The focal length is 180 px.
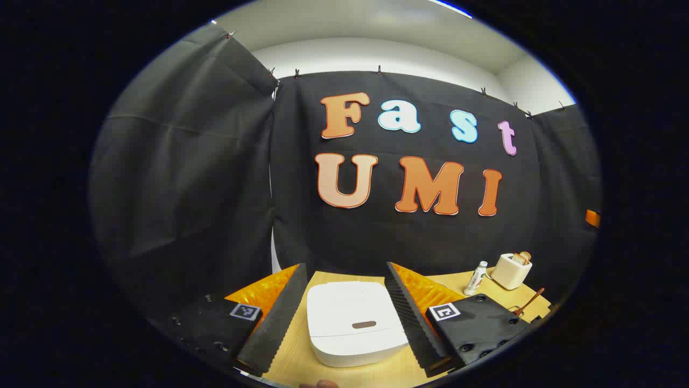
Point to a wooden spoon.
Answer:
(528, 303)

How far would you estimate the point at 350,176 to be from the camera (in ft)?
2.928

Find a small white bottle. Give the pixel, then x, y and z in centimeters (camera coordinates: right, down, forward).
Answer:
(476, 278), at (55.8, 39.9, 49.0)

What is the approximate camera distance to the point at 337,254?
3.134ft

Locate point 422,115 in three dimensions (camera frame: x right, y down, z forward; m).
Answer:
(0.430, -0.506, 0.792)

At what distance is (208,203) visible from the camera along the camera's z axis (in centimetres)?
48.7

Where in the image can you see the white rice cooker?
(352, 322)

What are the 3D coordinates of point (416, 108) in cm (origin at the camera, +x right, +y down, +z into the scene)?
(40.5, -55.7, 79.3)

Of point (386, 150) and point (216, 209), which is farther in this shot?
point (386, 150)

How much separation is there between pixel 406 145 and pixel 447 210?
0.455m

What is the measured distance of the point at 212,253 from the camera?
0.489 m

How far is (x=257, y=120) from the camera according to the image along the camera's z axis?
2.574 feet

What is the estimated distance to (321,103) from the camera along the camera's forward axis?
2.893 ft

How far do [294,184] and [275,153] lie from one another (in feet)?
0.811

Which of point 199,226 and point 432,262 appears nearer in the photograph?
point 199,226

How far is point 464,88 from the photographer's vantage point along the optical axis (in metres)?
0.718

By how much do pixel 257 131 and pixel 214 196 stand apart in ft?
1.599

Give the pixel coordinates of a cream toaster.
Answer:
(511, 270)

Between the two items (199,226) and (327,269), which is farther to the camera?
(327,269)

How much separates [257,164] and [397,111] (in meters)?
0.840

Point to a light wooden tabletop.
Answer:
[301,361]

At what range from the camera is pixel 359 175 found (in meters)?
0.877
